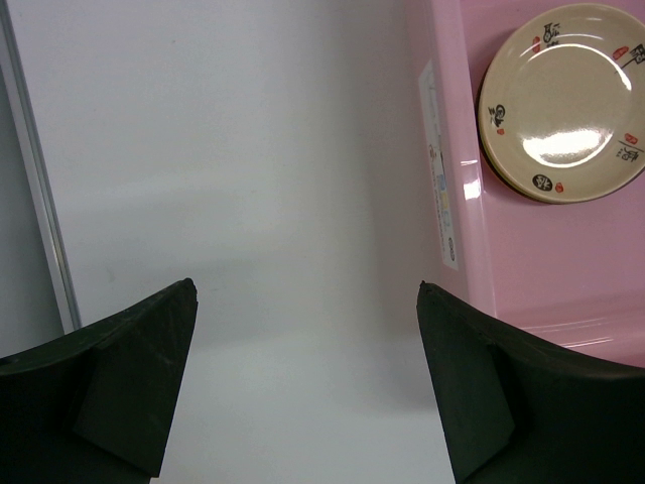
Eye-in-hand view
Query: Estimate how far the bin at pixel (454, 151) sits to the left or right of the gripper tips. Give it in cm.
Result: 7.5 right
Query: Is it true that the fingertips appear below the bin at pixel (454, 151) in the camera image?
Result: yes
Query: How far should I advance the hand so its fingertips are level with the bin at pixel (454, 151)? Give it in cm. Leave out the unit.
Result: 8.8
